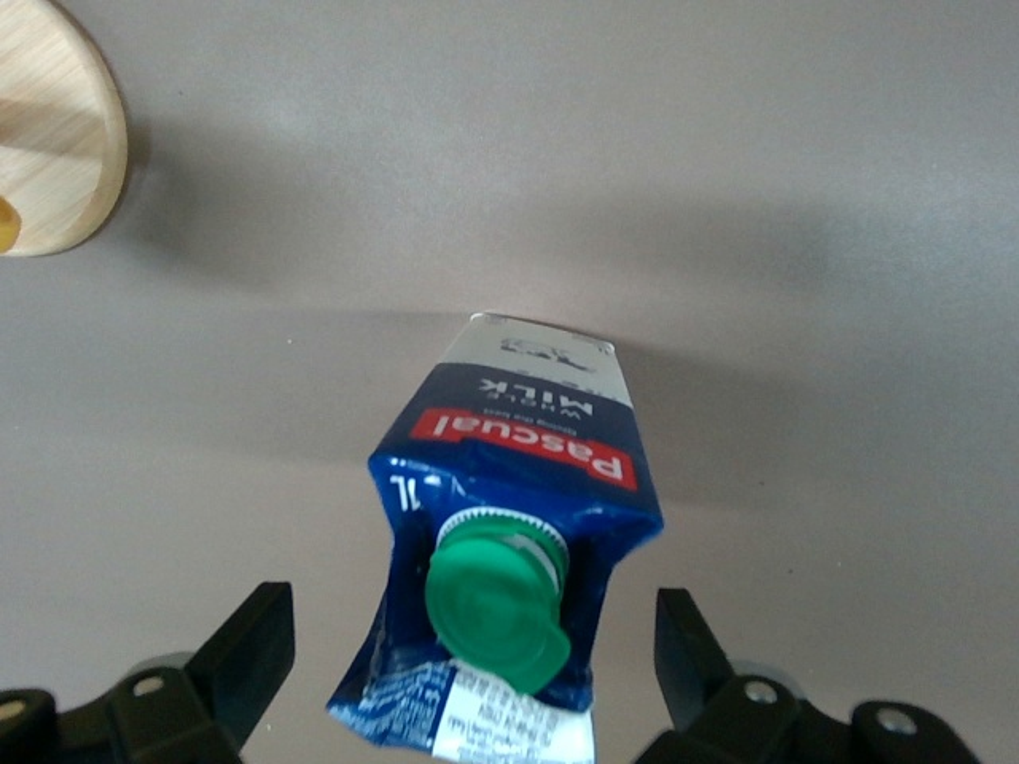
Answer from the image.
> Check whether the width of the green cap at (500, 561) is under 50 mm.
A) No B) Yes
B) Yes
